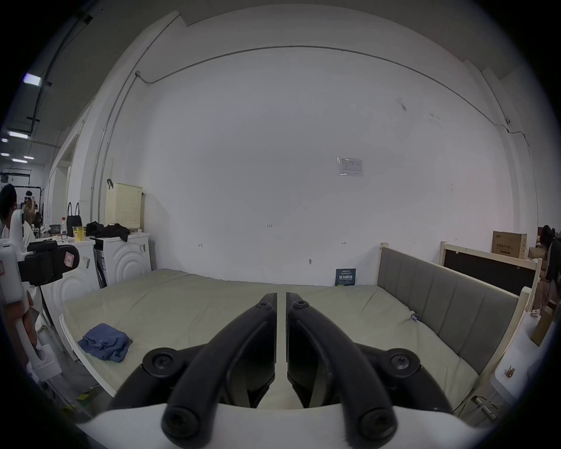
Which is nearer in depth, the surface at (406,177) or the surface at (347,294)?
Answer: surface at (347,294)
What's the range from the camera to the surface at (315,187)? I need it in m.
Answer: 1.3
Estimate the distance from the camera to the surface at (345,193). I need it in m.
Answer: 1.3
How far does the surface at (419,248) sit from the surface at (195,171)? I need it in m.
Answer: 2.3
what is distance of the surface at (318,207) to the camera
I need it in m.
Answer: 1.3
